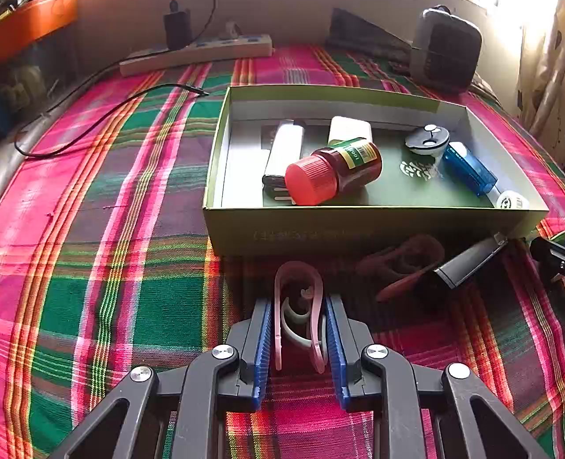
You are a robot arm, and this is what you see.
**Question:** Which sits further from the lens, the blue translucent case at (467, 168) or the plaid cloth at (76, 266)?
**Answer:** blue translucent case

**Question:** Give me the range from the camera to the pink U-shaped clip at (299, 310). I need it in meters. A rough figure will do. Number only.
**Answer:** 0.12

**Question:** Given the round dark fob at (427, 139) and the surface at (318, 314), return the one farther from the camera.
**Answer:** round dark fob at (427, 139)

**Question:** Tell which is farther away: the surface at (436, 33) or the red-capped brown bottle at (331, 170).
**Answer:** surface at (436, 33)

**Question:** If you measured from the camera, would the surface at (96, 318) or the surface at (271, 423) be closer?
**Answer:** surface at (271, 423)

